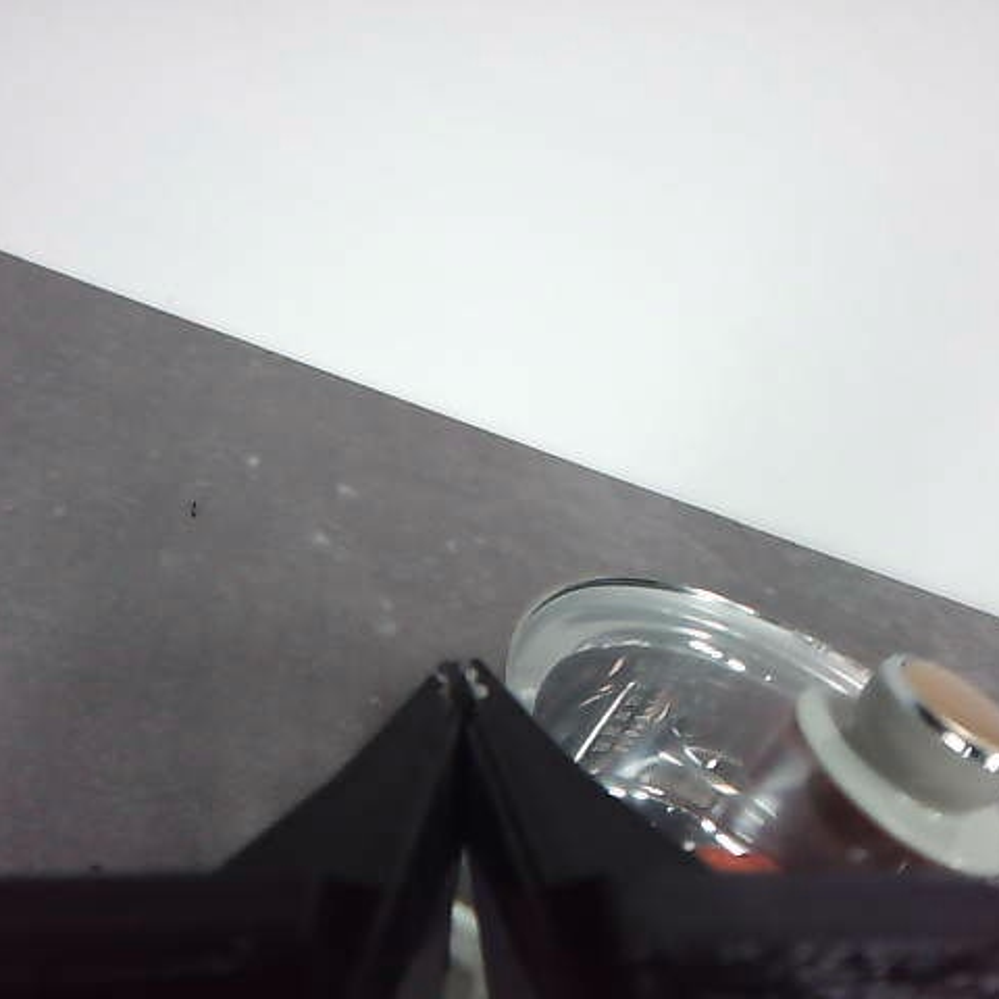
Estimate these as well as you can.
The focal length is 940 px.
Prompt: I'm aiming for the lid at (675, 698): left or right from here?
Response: My answer: right.

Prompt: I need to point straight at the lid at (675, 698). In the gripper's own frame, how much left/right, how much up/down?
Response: Go 3.5 in right and 5.6 in down.

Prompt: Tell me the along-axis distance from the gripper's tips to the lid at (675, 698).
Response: Around 8.8 in to go.

